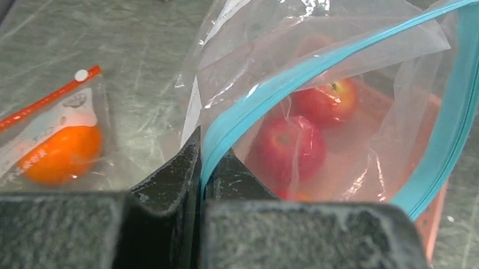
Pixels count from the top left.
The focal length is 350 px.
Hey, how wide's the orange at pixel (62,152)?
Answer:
About 5 cm.
